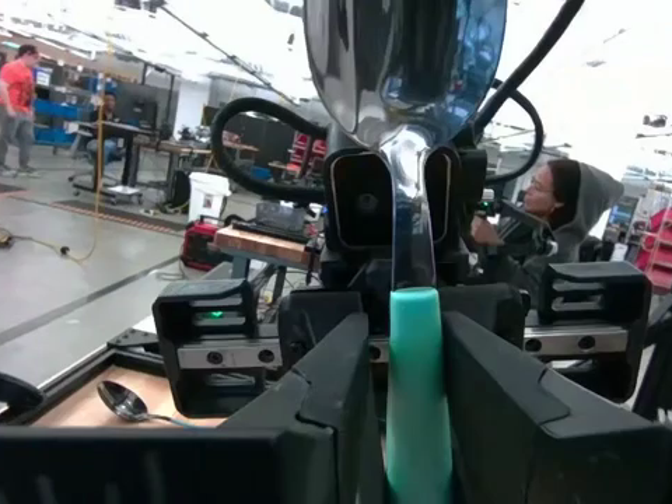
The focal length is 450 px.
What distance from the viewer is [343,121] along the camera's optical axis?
14.3 centimetres

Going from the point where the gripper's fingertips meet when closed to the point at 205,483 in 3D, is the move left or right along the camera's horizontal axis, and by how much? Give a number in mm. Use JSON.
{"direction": "left", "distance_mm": 28}

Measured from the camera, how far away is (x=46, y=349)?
2288 mm

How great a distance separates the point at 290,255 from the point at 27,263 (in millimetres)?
2574

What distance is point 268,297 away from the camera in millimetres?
2561

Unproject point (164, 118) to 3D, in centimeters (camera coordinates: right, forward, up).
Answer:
(-183.5, 499.8, 143.8)

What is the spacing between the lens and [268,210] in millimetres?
1969

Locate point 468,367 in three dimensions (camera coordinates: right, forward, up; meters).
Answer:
(0.025, 0.083, -0.022)

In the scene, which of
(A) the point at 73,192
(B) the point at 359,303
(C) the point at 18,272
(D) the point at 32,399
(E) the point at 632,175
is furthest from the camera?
(A) the point at 73,192

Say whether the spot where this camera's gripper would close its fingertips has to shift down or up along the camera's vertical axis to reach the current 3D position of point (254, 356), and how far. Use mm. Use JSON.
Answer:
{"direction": "down", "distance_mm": 21}

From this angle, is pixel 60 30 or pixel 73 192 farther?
pixel 73 192

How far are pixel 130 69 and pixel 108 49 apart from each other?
0.27 m

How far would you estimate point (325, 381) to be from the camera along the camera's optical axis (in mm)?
70

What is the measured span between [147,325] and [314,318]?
65.1 centimetres

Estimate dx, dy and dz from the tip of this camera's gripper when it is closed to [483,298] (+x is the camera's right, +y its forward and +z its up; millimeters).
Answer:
(32, 40, 4)

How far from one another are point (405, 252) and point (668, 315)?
599 mm

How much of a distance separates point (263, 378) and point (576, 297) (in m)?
0.13

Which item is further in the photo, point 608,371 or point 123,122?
point 123,122

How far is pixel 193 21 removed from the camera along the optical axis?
15.733 ft

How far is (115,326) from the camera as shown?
264.7cm

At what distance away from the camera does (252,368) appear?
0.18 m

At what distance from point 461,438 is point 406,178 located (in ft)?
0.23

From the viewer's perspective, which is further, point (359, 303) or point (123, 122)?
point (123, 122)

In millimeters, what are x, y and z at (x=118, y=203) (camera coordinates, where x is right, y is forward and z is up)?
(-2434, 5243, 541)

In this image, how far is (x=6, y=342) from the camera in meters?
2.29

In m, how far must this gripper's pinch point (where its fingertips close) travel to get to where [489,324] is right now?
0.05

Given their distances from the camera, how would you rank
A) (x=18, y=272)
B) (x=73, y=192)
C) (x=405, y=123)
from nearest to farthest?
1. (x=405, y=123)
2. (x=18, y=272)
3. (x=73, y=192)
